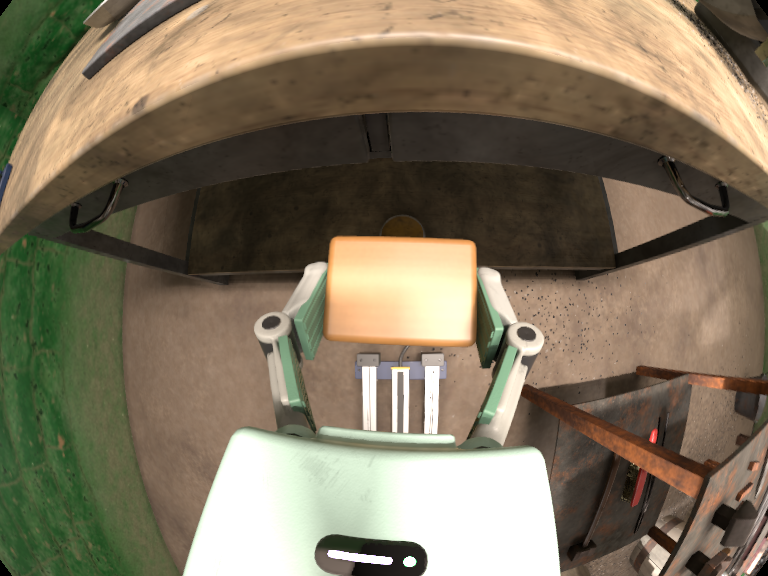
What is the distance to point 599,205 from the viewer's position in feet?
2.195

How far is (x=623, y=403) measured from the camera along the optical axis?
21.35 inches

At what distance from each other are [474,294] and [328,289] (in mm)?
66

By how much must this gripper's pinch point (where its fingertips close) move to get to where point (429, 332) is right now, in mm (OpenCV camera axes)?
(11, 15, -16)

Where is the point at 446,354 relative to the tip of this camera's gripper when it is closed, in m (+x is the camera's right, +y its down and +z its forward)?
(0.196, 0.214, 0.759)

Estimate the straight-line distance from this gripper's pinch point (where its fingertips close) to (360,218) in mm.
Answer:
613

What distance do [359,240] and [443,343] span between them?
0.197 feet

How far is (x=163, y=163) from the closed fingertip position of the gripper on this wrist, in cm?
23.9

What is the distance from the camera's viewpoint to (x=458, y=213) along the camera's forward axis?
2.292 ft

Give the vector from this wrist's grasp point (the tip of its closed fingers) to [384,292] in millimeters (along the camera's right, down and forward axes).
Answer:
(-8, -2, -12)

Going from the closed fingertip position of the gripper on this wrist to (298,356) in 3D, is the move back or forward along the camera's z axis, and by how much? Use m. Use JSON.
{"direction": "back", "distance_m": 0.025}

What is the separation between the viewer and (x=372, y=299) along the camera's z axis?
0.124 meters

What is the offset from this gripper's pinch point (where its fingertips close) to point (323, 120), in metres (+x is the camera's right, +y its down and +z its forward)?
(-0.049, -0.117, 0.030)

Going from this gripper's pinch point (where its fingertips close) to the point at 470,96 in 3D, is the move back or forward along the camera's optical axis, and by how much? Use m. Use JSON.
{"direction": "back", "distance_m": 0.055}

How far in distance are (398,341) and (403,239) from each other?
0.046 metres

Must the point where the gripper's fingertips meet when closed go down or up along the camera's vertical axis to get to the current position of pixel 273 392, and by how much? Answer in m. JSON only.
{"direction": "down", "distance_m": 0.031}

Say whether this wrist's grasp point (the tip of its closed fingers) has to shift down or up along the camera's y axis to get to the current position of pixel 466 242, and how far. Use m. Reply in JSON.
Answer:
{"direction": "up", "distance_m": 0.025}

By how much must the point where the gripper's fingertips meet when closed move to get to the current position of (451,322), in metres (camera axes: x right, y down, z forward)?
(0.021, 0.011, -0.016)

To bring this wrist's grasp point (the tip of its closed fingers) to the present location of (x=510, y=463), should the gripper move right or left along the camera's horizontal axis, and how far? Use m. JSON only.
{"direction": "right", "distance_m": 0.017}

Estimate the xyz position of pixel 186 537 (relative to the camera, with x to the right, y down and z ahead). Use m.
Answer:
(-1.100, 1.389, 0.852)
